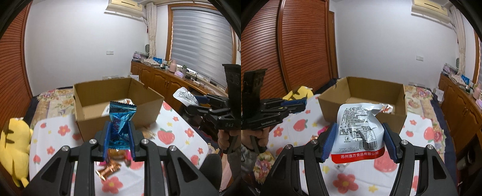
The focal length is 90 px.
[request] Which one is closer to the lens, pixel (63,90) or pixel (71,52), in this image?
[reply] pixel (63,90)
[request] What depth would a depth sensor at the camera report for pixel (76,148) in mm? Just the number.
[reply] 70
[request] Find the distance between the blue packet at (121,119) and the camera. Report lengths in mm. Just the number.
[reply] 119
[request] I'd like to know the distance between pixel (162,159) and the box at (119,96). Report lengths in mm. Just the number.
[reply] 456
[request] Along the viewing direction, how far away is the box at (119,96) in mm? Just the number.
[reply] 511
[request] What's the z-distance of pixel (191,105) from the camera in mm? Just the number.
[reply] 130
